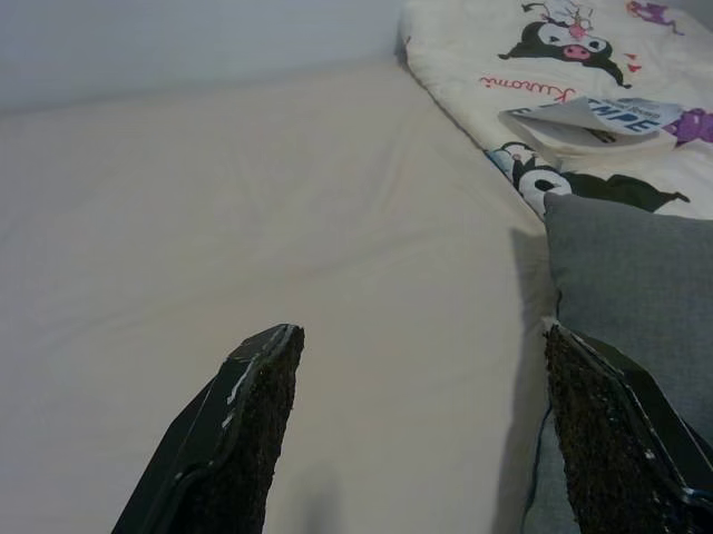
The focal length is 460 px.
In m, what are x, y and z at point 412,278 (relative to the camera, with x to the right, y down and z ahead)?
(0.054, 0.012, 0.474)

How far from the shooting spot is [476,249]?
50.7 centimetres

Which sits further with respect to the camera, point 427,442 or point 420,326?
point 420,326

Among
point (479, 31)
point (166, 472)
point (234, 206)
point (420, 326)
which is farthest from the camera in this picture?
point (479, 31)

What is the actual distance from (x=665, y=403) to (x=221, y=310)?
40.8 cm

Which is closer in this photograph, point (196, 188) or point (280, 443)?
point (280, 443)

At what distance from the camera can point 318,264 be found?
1.588 ft

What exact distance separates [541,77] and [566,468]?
767 mm

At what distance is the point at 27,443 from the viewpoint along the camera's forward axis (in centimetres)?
34.5

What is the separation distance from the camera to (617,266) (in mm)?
365

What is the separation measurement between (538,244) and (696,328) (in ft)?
0.73

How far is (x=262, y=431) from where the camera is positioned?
0.281 ft

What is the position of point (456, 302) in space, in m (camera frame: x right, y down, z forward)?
(0.096, 0.035, 0.456)

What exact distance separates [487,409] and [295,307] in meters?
0.20

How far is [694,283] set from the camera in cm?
32.8

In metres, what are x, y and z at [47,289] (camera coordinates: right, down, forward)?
(-0.309, 0.023, 0.445)

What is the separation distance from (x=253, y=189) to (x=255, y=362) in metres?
0.50

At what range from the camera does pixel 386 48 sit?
0.85m

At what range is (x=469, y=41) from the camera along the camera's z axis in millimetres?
795

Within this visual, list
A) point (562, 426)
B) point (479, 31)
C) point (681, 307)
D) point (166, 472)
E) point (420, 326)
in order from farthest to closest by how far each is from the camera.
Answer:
1. point (479, 31)
2. point (420, 326)
3. point (681, 307)
4. point (562, 426)
5. point (166, 472)

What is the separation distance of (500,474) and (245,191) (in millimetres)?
414

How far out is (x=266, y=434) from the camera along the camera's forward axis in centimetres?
8.8

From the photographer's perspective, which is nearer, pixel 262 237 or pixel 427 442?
pixel 427 442
